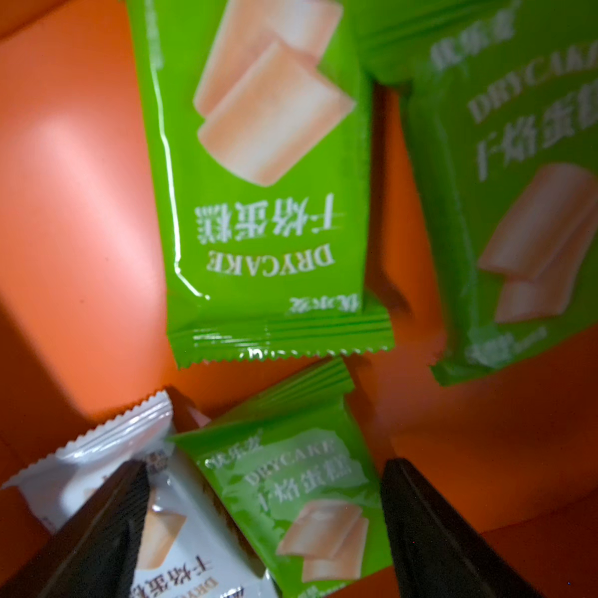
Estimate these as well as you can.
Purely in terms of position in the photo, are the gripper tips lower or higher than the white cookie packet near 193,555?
Higher.
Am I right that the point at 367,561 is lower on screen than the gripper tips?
Yes.
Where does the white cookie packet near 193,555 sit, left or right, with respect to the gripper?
Left.
